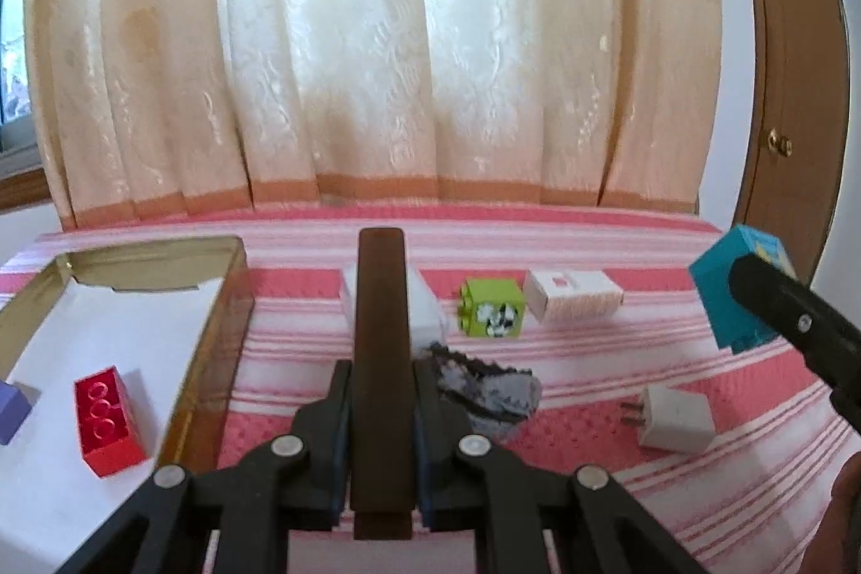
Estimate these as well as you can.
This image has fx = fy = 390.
Q: To put the green cube at pixel <491, 309> at the brown bar, which way in the frame must it move? Answer with up or down.
A: Down.
Q: What horizontal direction, left or right, takes the gold metal tray at pixel <166, 266> to the green cube at pixel <491, 309> in this picture?
A: Right.
Q: which direction does the gold metal tray at pixel <166, 266> need to be dragged to reach the brown bar, right or left?
A: Right.
Q: Which is true of the brown bar compared with the gold metal tray at pixel <166, 266>: it is farther from the camera, or it is closer to the camera?
A: Closer.
Q: For the brown bar to reach the green cube at pixel <491, 309>, which depth direction relative to the camera is needed: farther or closer?
A: Farther.
Q: Picture-wise, is the brown bar up or down from the gold metal tray at pixel <166, 266>?
A: Down.
